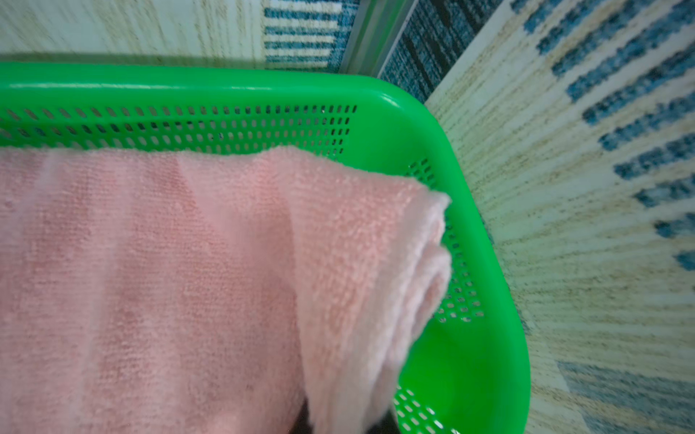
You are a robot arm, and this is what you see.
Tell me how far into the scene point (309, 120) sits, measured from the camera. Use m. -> 0.211
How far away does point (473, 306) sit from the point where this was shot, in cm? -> 19.4
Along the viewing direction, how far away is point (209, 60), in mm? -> 222
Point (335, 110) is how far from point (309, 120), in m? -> 0.024
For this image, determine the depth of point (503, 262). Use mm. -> 194
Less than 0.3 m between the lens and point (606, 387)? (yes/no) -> yes
